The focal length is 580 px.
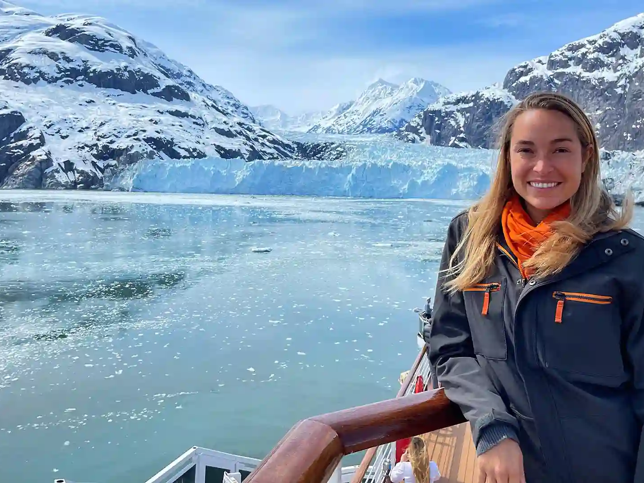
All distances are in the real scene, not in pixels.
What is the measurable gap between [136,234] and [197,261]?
6.23m

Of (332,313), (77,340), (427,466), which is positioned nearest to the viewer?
(427,466)

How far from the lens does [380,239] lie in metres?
19.4

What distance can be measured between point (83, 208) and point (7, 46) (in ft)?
206

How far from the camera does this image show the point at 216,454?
4.62 m

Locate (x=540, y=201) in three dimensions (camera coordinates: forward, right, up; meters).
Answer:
(1.02, 0.39, 0.07)

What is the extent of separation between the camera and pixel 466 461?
2.70 meters

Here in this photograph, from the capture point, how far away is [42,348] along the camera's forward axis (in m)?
7.84

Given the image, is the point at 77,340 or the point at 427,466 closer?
the point at 427,466

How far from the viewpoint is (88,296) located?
10845 millimetres

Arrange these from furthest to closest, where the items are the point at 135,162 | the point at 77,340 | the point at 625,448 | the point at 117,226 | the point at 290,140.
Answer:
the point at 290,140
the point at 135,162
the point at 117,226
the point at 77,340
the point at 625,448

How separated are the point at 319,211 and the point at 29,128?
146 ft

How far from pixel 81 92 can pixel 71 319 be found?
241 ft

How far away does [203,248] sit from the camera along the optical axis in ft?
56.2

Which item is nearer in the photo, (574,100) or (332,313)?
(574,100)

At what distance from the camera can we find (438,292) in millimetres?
1056

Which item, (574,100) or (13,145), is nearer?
(574,100)

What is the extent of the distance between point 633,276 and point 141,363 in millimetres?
7175

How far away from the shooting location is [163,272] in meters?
13.2

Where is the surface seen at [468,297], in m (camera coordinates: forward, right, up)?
(1.00, 0.26, -0.10)

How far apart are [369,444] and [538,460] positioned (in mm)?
283

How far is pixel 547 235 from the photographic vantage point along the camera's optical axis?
971 millimetres

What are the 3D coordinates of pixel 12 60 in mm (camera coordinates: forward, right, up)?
(76099, -40107, 23545)
